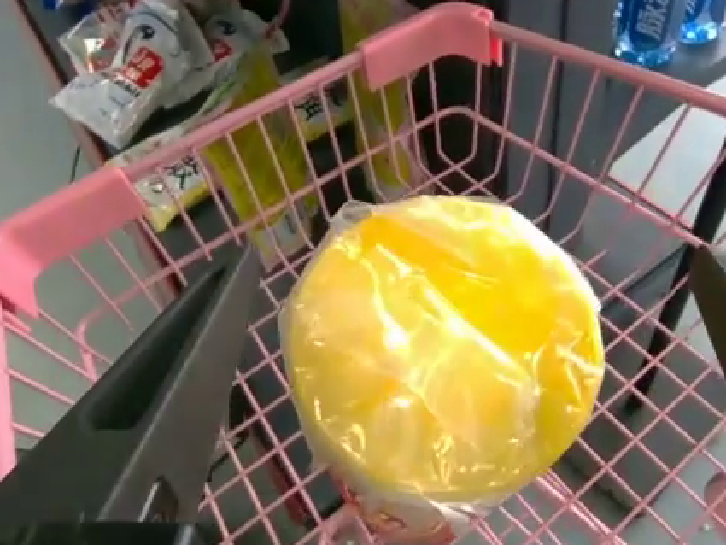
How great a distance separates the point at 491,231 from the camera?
0.128 meters

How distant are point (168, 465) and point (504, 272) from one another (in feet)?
0.256

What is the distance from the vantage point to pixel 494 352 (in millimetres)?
115

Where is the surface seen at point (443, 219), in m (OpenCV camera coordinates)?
(0.019, -0.013, 0.131)

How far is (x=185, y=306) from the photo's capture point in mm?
103

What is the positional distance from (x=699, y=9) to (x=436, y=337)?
2.153 feet

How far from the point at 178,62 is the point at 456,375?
0.661 metres

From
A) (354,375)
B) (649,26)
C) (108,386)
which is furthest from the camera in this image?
(649,26)

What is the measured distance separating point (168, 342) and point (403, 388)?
46 millimetres

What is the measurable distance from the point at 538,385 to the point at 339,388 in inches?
1.66

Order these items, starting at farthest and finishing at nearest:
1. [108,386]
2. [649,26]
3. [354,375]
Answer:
[649,26]
[354,375]
[108,386]

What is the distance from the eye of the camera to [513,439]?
111mm

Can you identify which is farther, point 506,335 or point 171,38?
point 171,38

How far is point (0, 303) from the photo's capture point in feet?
0.855

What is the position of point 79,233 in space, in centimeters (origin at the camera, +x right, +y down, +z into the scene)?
(-13.8, -1.9, 29.1)

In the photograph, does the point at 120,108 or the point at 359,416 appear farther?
the point at 120,108

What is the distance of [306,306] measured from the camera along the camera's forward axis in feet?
0.417

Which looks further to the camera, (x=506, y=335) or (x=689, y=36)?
(x=689, y=36)

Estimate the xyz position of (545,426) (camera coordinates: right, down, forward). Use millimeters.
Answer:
(39, 33, 114)

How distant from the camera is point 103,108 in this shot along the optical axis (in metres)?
0.656

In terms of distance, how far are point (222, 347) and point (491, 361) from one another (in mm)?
53

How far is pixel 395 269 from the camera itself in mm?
126

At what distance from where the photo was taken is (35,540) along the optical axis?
6.4 cm
